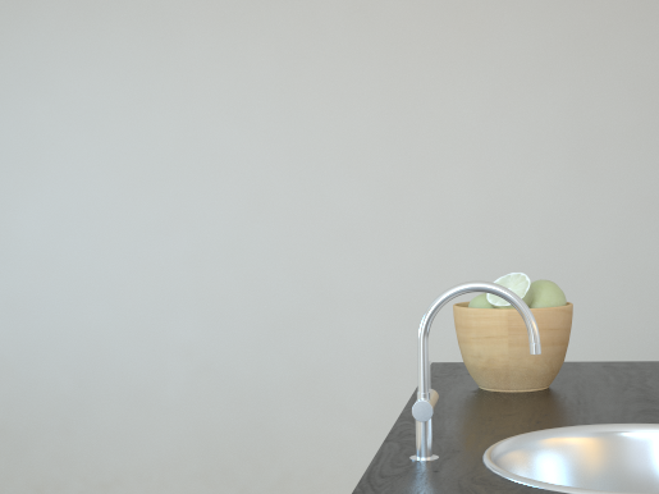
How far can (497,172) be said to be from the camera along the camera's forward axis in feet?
14.6

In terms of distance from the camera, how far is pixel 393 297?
4535 mm

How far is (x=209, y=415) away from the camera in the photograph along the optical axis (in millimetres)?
4678

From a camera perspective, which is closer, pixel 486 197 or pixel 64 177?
pixel 486 197

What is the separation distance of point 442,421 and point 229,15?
3.26m

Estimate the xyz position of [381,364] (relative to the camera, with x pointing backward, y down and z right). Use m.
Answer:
(-4.55, 0.47, 0.21)

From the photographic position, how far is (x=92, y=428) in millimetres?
4762

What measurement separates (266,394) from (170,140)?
1.10m

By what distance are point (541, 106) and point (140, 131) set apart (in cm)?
163

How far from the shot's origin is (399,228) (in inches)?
178

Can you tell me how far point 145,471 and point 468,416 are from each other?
327 cm

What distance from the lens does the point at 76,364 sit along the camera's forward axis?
476cm

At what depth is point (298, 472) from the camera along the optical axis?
4.62m

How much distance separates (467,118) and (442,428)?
3.00 metres

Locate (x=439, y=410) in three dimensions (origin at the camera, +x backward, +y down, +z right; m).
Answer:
(-1.73, 0.25, 0.17)

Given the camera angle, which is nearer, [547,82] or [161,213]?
[547,82]

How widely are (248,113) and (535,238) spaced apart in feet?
4.13

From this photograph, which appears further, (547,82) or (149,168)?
(149,168)

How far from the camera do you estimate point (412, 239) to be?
451 centimetres

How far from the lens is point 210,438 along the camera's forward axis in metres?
4.68

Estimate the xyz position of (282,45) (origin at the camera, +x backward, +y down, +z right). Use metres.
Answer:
(-4.58, -0.82, -0.19)
